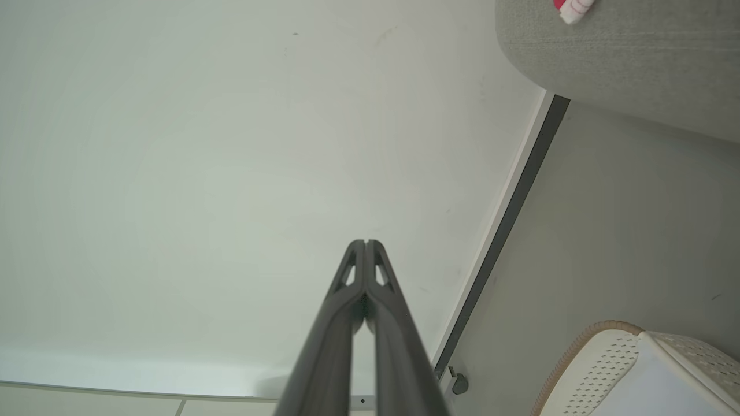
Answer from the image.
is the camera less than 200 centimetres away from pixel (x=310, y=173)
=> Yes
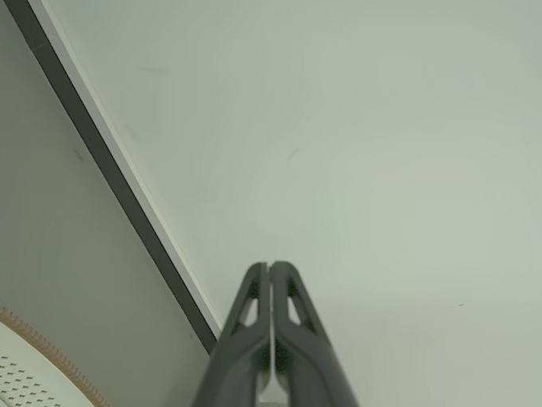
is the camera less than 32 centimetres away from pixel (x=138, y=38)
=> No
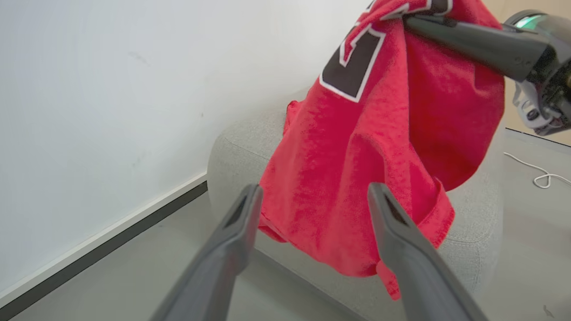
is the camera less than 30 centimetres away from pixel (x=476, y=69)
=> Yes
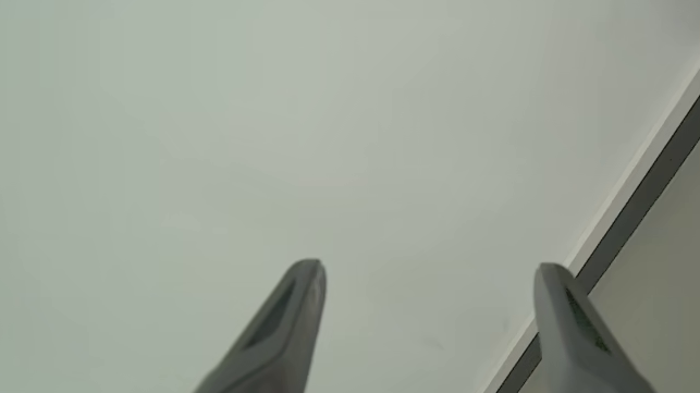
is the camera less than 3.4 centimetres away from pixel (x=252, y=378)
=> No
